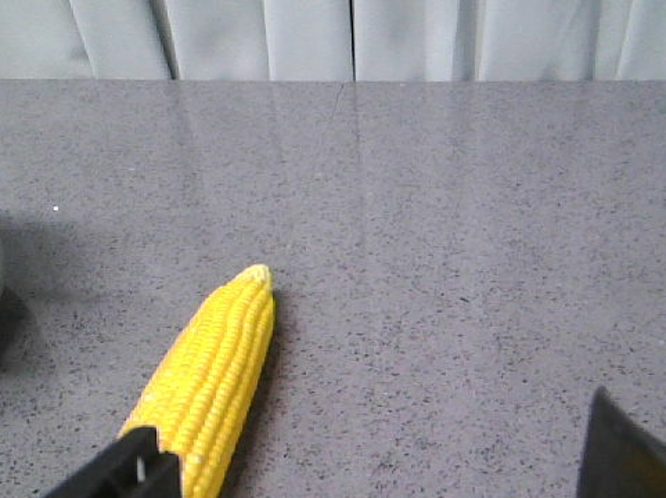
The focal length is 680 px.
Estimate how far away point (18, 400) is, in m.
0.375
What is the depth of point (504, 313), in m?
0.417
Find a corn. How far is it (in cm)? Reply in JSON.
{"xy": [209, 390], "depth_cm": 31.5}
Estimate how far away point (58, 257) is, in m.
0.481
